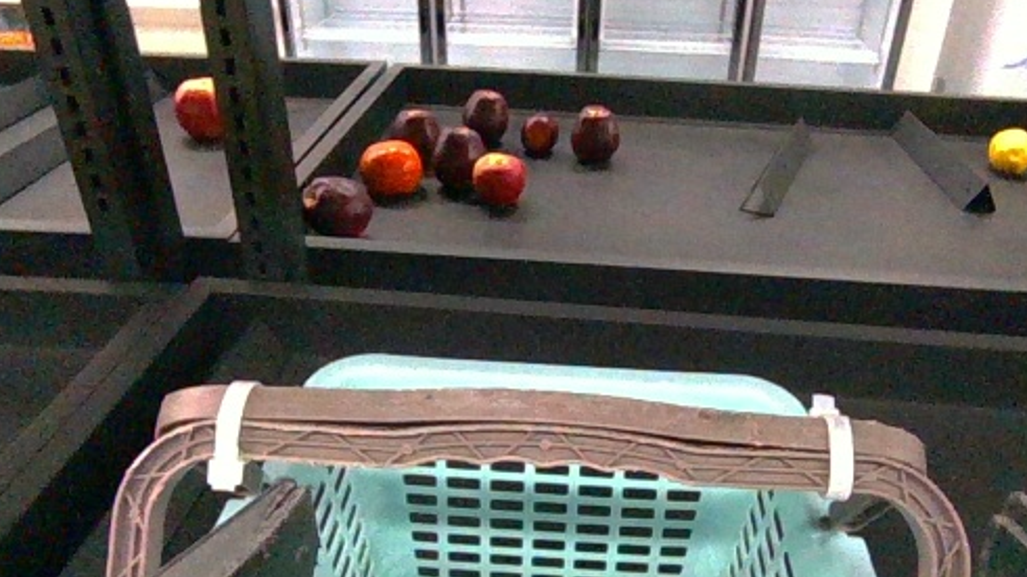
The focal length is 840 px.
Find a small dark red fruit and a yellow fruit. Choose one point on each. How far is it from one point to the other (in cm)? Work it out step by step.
Small dark red fruit: pixel (595, 136), depth ≈ 129.8 cm
Yellow fruit: pixel (1013, 149), depth ≈ 133.5 cm
Offset in the image plane ≈ 67.5 cm
Depth offset = 133.5 - 129.8 = 3.7 cm
Straight-line distance = √(offset in the image plane² + depth offset²) = √(67.5² + 3.7²) = 67.6 cm
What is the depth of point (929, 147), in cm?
137.6
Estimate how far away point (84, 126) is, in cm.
73.9
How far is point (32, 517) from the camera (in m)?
0.543
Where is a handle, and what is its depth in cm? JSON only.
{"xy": [291, 425], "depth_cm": 27.7}
